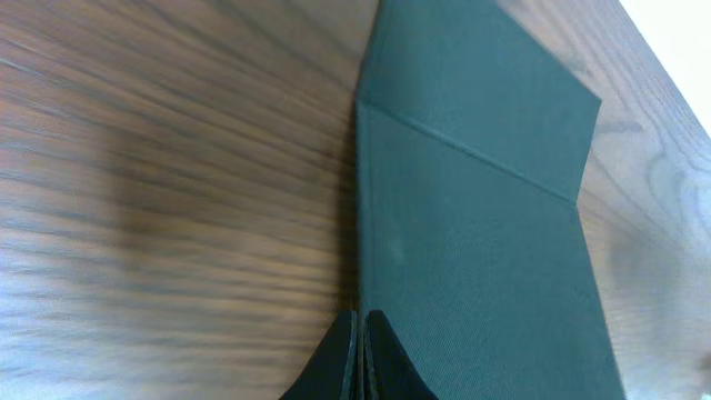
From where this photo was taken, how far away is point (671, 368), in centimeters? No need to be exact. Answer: 50 cm
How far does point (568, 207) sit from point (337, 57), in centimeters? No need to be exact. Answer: 21 cm
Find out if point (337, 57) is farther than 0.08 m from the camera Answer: yes
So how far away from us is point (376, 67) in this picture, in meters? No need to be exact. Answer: 0.15 m
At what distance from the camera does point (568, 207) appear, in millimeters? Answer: 255 mm
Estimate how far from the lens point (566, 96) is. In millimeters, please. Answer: 237 mm
